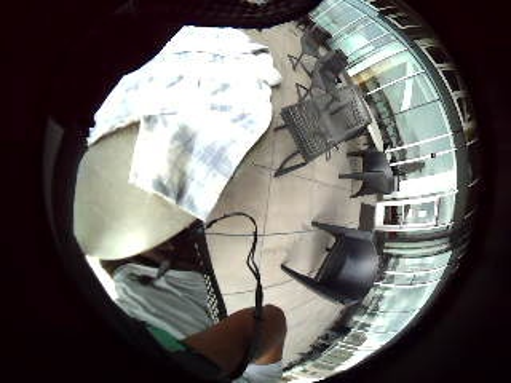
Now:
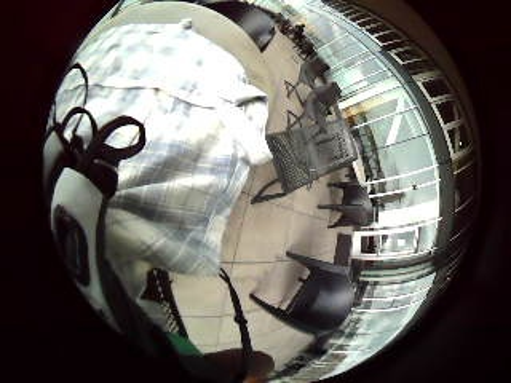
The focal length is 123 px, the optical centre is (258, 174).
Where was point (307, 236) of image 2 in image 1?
[331, 207]
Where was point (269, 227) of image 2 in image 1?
[293, 198]
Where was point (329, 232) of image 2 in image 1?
[352, 202]
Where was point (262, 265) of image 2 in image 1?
[290, 236]
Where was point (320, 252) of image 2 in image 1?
[344, 223]
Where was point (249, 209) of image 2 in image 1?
[274, 182]
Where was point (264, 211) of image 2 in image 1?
[287, 183]
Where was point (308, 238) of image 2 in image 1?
[332, 208]
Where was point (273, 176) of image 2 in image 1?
[293, 148]
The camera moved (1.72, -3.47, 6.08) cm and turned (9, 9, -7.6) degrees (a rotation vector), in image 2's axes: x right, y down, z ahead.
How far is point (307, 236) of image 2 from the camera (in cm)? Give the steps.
In image 1: (331, 207)
Lens distortion: too large to triangulate
Depth ≈ 130.1 cm
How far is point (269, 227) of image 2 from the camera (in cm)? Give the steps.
In image 1: (293, 198)
Lens distortion: small
With the camera's turn undone = (293, 198) rotated by (-9, -9, 7.6) degrees = (269, 221)
Disparity in y = 221 − 227 = -6 px, too small to triangulate
Depth ≈ 98.5 cm
